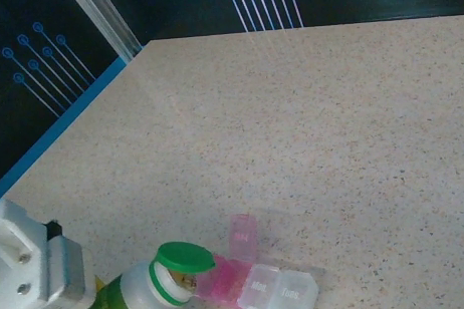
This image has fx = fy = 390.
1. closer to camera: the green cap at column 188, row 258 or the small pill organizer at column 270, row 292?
The green cap is nearer.
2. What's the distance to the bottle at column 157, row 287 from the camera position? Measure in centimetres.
Around 26.2cm.
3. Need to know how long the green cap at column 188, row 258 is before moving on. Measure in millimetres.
Roughly 39mm.
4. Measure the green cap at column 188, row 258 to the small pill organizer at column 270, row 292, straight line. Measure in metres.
Approximately 0.080m.
